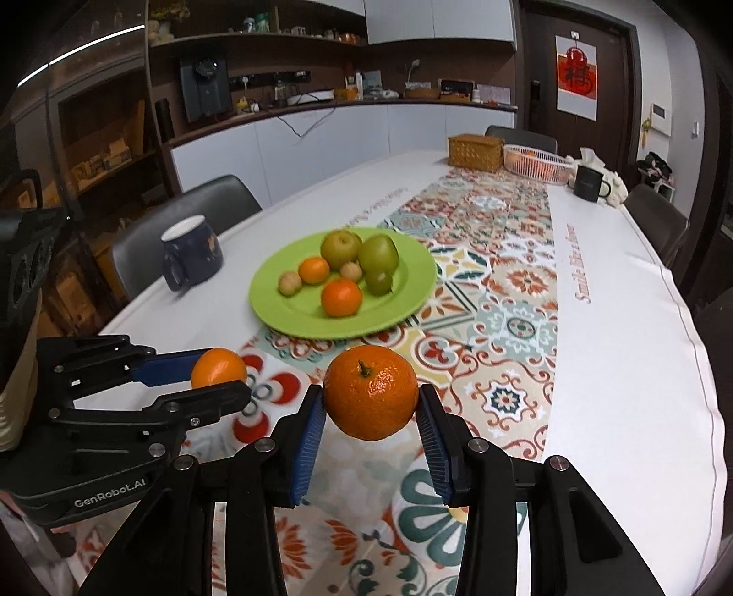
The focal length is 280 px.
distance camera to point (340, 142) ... 137 cm.
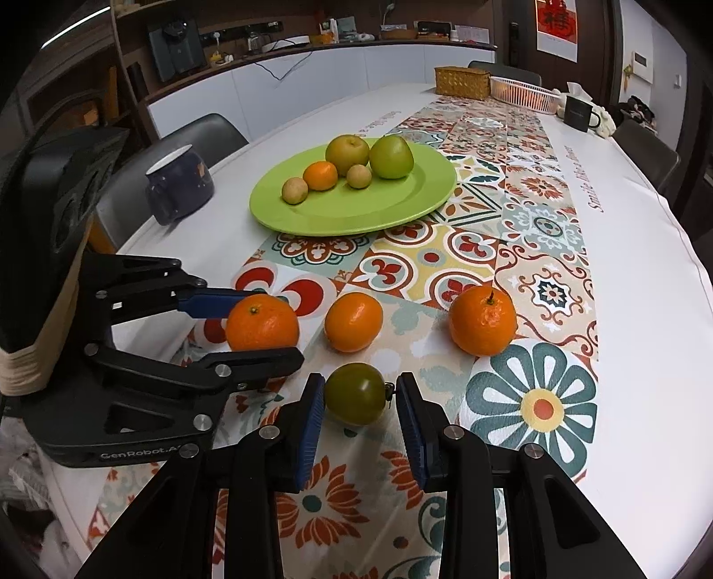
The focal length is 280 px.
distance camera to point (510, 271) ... 19 cm.
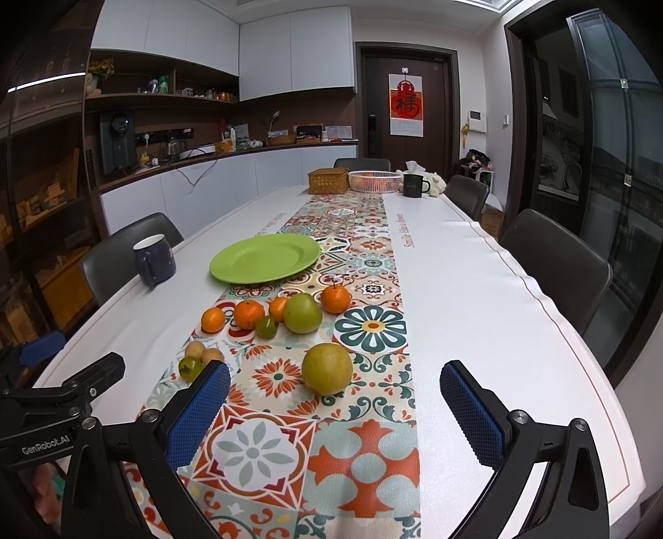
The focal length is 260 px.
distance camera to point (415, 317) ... 33 cm.
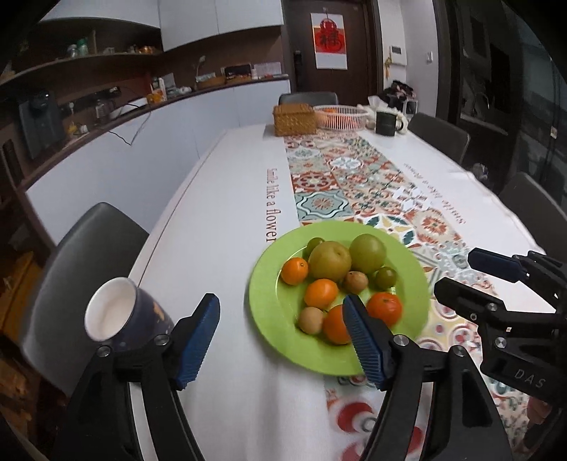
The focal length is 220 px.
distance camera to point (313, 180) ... 47 cm.
